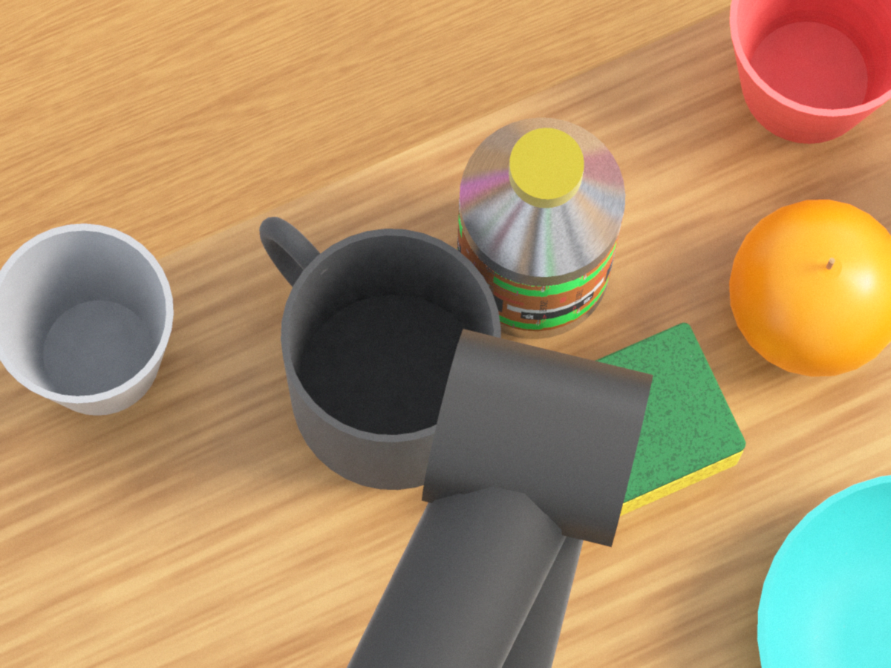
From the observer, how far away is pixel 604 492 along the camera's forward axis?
0.975 meters

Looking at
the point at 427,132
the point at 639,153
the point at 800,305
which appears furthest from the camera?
the point at 427,132

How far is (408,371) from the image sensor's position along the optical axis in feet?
4.568

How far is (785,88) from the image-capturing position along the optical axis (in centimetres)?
142.5

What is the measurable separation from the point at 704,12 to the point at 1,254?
0.538 metres

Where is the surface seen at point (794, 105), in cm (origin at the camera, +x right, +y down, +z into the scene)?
(15.0, -9.8, 134.3)

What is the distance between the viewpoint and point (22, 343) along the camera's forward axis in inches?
53.56

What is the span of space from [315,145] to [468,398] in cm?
129.0

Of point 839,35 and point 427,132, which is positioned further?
point 427,132

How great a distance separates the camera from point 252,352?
139.8 centimetres

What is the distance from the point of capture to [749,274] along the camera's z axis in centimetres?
135.0

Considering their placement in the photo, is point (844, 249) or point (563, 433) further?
point (844, 249)

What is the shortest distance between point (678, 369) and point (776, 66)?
0.530ft

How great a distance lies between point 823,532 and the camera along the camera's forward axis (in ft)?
4.451

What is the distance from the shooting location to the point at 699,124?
142.5cm

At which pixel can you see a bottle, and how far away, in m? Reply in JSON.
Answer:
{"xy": [541, 223], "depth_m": 1.277}

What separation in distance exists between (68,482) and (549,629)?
0.395m

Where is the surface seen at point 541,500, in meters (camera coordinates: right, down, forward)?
(0.030, 0.052, 0.981)
